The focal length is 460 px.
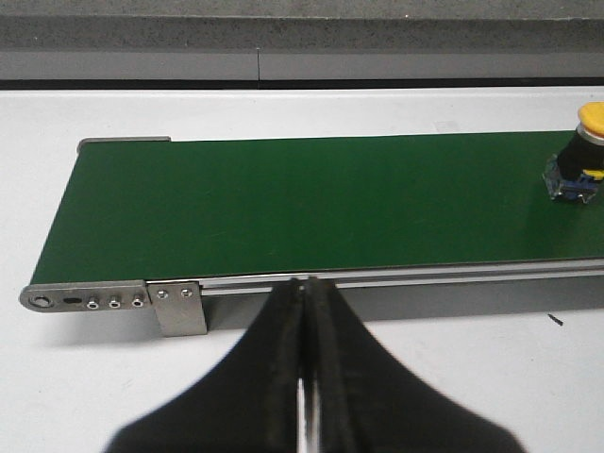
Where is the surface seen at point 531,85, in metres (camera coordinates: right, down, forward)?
(0.309, -0.162, 0.630)

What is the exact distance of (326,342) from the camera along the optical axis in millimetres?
83

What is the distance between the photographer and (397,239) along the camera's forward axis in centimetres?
34.1

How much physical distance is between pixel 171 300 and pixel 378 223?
0.161 metres

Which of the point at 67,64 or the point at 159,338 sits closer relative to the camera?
the point at 159,338

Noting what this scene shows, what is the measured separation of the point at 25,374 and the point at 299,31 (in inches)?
17.01

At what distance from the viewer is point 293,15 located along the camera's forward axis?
0.531 meters

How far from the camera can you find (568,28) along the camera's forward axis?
21.97 inches

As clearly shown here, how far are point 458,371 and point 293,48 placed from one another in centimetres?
40.0

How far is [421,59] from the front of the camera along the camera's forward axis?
588 millimetres

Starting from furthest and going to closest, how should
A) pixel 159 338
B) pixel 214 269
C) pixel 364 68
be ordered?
pixel 364 68, pixel 159 338, pixel 214 269

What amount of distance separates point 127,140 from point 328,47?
0.276 metres

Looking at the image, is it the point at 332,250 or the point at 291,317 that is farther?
the point at 332,250

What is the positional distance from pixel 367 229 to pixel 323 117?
0.250 metres

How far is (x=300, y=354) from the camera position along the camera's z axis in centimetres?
9.5

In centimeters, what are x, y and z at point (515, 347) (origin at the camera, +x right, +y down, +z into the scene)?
(16.5, 11.0, 36.1)

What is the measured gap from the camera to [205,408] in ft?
0.205

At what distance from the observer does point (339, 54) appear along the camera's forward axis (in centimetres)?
57.4

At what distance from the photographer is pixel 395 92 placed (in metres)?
0.605

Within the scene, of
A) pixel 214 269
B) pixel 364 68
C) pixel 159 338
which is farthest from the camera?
pixel 364 68

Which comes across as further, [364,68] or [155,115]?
[364,68]

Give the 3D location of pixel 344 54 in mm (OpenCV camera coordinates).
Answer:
(52, -187, 575)

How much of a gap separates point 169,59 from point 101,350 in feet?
1.172
